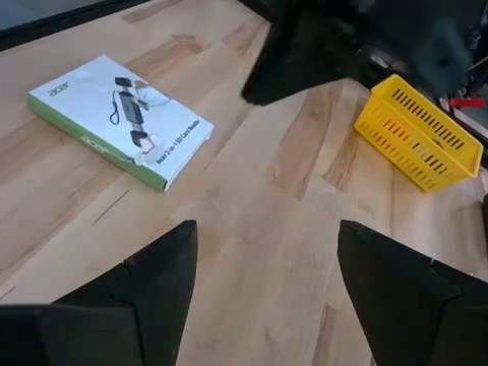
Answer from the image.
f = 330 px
(1) How should I move — left/right, up/down — so the gripper aims at the box seen at [99, 102]?
Solution: Left by 0.119 meters, up by 0.025 meters
(2) What lateral correction lines the TCP up with the yellow basket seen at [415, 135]?
Solution: Right by 0.188 meters
(3) Distance from the jaw tips to the yellow basket along the approach axis?
Solution: About 0.280 meters
